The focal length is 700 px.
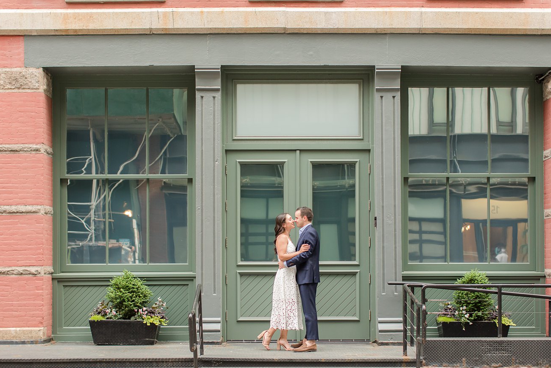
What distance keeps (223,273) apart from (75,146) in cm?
298

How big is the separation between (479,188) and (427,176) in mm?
834

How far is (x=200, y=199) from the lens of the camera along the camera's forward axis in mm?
10087

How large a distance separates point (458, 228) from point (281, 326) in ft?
10.8

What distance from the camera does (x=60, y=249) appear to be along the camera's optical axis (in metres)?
10.4

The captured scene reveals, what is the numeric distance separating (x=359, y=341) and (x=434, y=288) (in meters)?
1.35

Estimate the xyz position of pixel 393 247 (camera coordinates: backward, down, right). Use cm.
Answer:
(-1003, 91, 171)

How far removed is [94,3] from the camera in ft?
33.4

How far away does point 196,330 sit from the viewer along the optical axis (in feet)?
27.9

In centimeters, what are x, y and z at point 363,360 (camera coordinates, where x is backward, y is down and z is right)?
(-863, 219, 109)

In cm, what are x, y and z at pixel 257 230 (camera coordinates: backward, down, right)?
(-1035, 68, -26)

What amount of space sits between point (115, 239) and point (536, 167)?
254 inches

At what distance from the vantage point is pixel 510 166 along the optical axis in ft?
34.6

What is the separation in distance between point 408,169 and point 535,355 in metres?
3.22

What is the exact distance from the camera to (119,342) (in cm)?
979

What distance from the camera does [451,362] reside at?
868 cm

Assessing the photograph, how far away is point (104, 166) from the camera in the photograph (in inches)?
416

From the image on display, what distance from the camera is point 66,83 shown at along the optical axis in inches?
417
